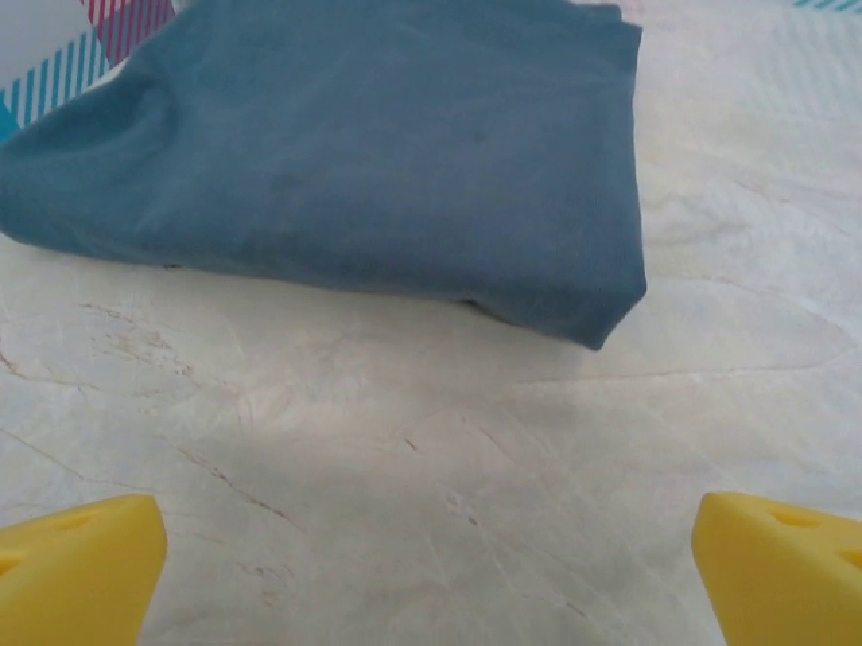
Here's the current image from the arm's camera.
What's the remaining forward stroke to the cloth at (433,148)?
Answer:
131 mm along the approach axis.
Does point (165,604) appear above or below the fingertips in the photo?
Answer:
In the photo, point (165,604) is below the fingertips.
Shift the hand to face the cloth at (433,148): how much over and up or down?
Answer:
Roughly 3 mm to the right and 46 mm up.
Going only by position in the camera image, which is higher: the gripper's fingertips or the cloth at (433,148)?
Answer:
In the camera image, the cloth at (433,148) appears higher than the gripper's fingertips.
